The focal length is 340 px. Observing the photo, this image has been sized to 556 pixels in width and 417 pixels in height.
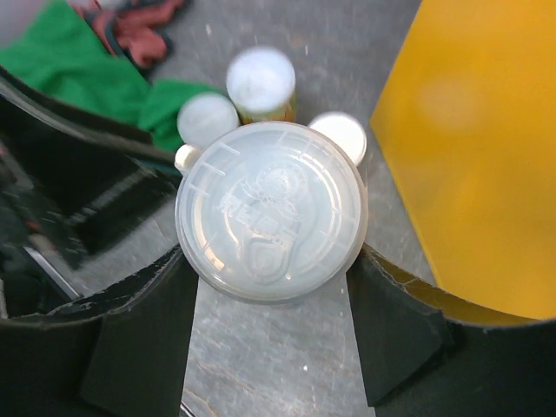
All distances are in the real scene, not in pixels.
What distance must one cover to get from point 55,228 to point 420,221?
1.118ft

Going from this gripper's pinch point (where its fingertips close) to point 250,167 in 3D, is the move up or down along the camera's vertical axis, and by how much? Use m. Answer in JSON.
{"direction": "up", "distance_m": 0.031}

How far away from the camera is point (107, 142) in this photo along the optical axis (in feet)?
0.509

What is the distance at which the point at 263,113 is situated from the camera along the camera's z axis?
14.35 inches

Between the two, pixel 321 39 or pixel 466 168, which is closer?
pixel 466 168

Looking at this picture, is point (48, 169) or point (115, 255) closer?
point (48, 169)

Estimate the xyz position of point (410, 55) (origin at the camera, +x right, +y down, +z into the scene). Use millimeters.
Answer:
(110, -128, 278)

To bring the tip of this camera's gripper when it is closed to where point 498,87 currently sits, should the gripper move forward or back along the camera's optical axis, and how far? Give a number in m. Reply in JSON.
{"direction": "forward", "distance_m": 0.046}

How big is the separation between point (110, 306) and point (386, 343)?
72 millimetres

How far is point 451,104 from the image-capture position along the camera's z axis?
0.805 feet

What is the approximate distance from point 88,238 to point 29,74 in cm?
36.6

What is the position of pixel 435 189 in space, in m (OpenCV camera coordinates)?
(0.146, -0.018, 0.312)

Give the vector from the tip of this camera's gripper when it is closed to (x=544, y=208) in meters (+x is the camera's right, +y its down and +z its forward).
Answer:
(0.154, -0.018, 0.042)

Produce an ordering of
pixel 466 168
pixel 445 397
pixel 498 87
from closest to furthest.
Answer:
1. pixel 445 397
2. pixel 498 87
3. pixel 466 168

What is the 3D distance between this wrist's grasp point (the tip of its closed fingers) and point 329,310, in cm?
27.1

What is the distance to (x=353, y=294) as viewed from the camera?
13.3 centimetres

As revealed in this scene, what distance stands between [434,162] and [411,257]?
14.2 centimetres

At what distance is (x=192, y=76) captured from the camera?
0.466 meters

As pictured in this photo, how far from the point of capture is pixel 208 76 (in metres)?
0.465

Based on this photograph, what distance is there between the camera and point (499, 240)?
24.1 centimetres

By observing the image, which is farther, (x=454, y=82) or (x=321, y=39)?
(x=321, y=39)

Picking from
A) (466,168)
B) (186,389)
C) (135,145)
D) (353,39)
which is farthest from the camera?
(353,39)

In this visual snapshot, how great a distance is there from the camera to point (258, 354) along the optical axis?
0.390m

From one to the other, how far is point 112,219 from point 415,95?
0.258 m

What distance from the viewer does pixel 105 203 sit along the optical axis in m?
0.163

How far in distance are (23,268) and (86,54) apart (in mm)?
282

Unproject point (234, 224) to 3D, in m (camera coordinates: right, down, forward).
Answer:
(-0.014, 0.005, 0.113)
